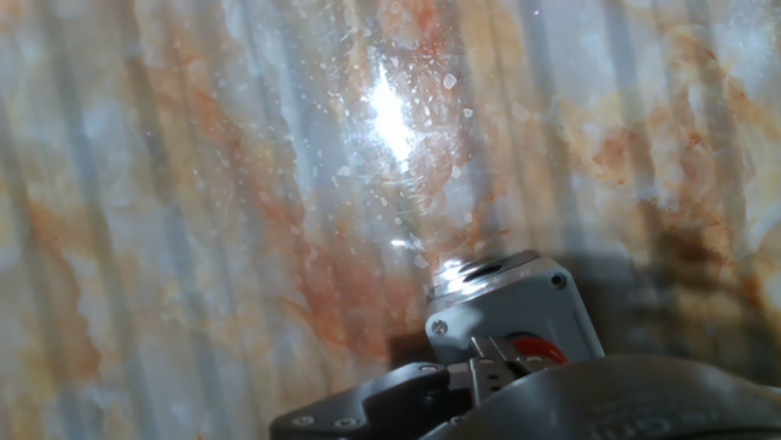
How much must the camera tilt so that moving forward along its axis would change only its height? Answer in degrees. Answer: 5
